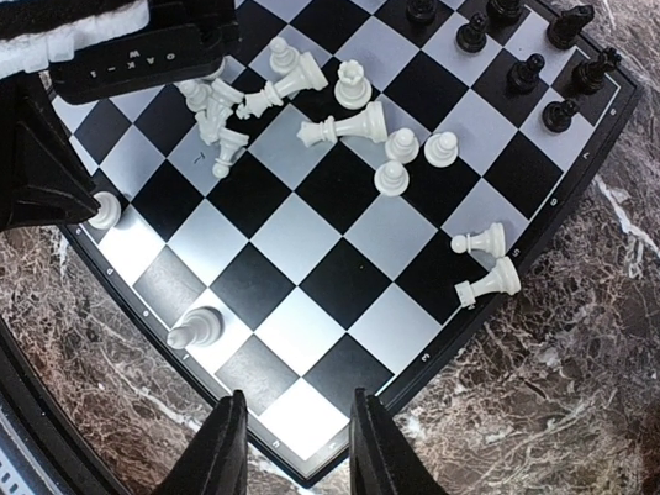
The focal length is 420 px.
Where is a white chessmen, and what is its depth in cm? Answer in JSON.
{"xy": [353, 88], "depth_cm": 19.0}
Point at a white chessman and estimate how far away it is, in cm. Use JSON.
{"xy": [501, 279], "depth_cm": 16.7}
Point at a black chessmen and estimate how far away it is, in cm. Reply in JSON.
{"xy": [564, 29], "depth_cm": 17.4}
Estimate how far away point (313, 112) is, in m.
0.204
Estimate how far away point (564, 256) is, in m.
0.189
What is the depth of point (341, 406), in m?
0.185
